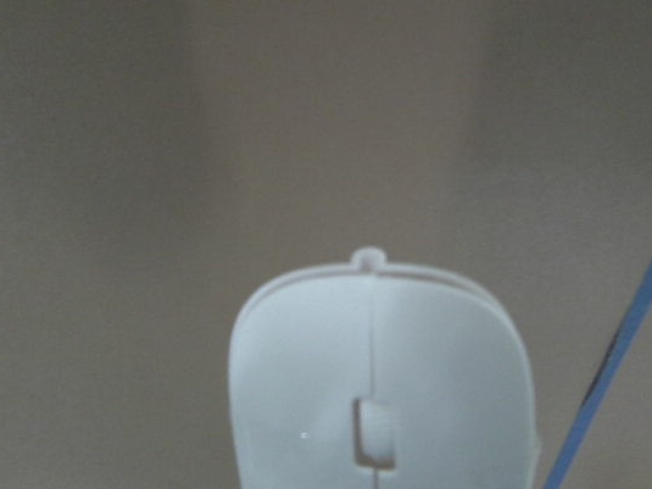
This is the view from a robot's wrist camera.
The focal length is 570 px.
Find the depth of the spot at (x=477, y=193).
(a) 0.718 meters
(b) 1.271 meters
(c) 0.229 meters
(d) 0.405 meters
(c)
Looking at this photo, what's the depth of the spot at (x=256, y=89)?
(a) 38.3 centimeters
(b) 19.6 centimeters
(b)
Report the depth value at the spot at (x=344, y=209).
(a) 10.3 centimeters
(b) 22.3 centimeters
(b)
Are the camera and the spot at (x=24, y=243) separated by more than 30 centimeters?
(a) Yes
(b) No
(b)
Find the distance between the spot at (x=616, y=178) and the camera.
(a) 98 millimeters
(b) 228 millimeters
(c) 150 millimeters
(b)
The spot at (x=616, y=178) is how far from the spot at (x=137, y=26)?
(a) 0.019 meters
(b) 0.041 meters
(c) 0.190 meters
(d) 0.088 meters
(c)
